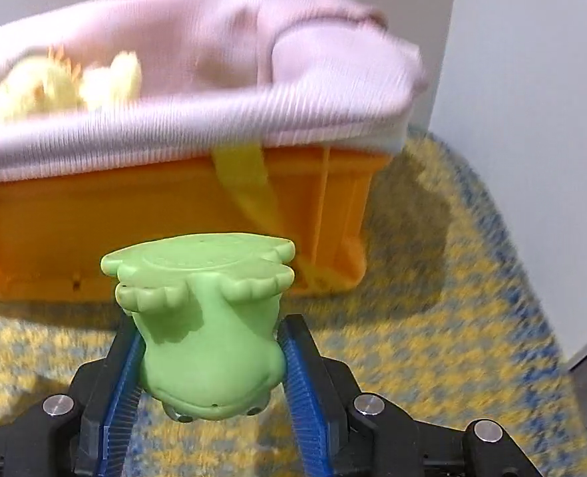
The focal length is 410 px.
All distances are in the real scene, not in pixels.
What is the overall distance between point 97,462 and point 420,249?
265 mm

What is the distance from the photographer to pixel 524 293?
263 millimetres

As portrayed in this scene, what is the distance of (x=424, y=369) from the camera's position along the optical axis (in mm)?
231

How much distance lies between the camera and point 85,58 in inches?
10.10

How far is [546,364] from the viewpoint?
229 millimetres

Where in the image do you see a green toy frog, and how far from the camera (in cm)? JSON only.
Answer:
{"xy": [206, 321], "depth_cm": 9.2}

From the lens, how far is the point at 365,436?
7.4cm

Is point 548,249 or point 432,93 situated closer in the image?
point 548,249

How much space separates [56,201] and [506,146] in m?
0.34

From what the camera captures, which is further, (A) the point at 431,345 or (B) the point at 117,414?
(A) the point at 431,345

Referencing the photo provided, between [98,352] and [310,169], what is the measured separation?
0.552 feet

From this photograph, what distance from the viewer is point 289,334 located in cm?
10.7

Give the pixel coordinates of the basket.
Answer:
[180, 225]

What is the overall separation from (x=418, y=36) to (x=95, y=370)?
17.59 inches

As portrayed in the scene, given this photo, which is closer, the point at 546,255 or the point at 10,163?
the point at 10,163

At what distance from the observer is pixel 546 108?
0.26m

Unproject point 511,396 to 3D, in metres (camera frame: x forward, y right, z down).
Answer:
(0.219, 0.142, 0.098)

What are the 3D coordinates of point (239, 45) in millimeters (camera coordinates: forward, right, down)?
(275, -35, -141)

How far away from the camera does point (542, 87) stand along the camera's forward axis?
0.26 m
